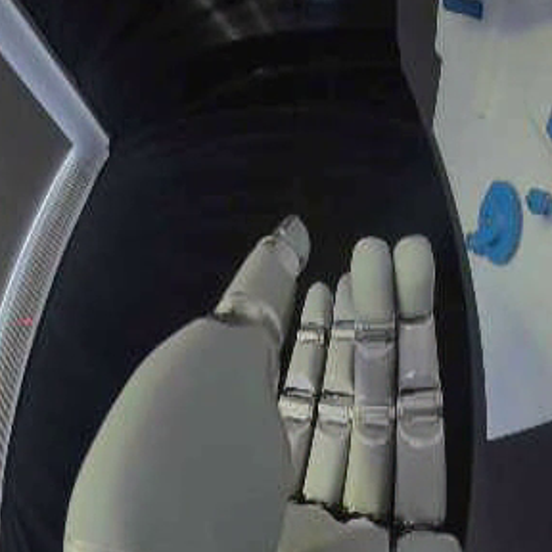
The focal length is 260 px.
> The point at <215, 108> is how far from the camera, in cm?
136.4 cm or so.
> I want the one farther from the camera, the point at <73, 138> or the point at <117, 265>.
The point at <73, 138>.
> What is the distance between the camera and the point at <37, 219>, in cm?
Maybe 119.2 cm.
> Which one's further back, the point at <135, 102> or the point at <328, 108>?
Probably the point at <135, 102>.
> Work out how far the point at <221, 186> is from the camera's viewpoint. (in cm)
The camera is 103.6 cm from the point at <221, 186>.
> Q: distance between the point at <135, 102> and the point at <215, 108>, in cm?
Estimated: 67.6 cm.
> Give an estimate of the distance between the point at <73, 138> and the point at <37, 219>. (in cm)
Around 56.8 cm, point to point.
